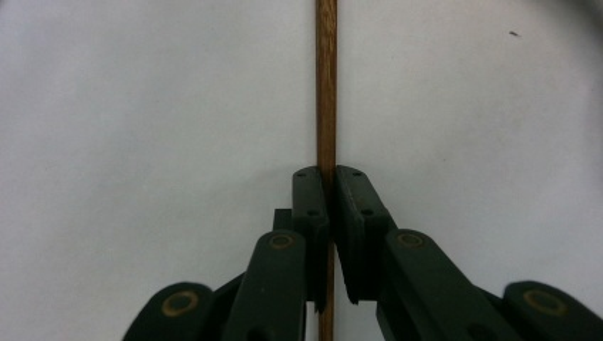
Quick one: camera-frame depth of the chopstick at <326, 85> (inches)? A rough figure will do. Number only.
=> 4
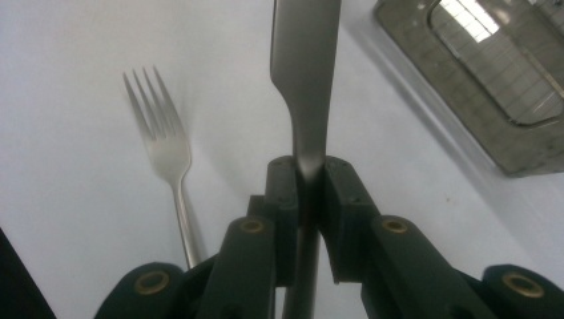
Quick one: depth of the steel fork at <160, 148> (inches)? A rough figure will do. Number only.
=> 7
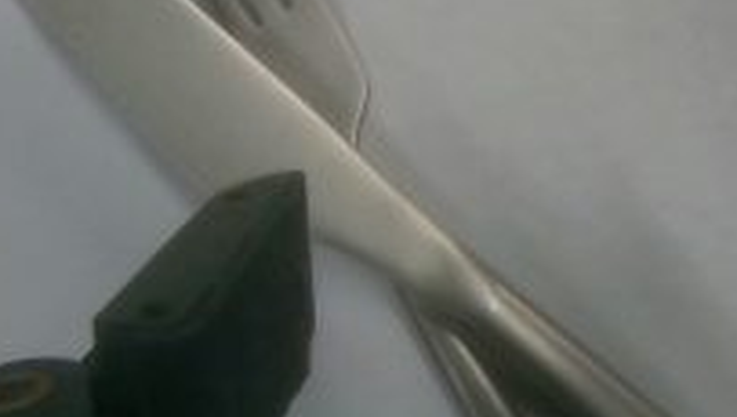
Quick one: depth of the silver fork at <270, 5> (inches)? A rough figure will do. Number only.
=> 6
